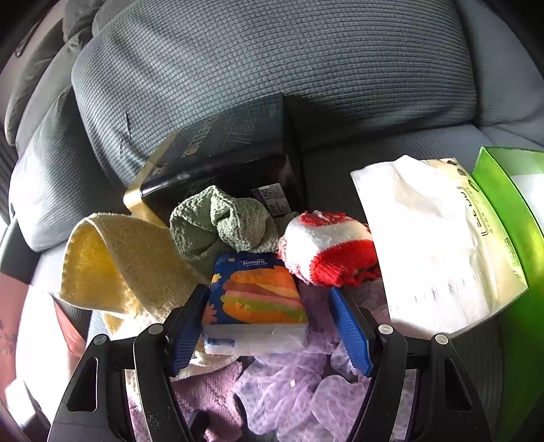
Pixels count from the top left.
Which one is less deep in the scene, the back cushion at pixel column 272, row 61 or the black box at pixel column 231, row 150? The black box.
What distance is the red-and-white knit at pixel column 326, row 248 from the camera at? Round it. ~10 cm.
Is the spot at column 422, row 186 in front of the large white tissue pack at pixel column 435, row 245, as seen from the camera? No.
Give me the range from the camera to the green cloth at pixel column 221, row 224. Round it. ~13 cm.
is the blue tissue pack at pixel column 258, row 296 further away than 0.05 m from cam Yes.
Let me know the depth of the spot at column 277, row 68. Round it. ~16 cm.
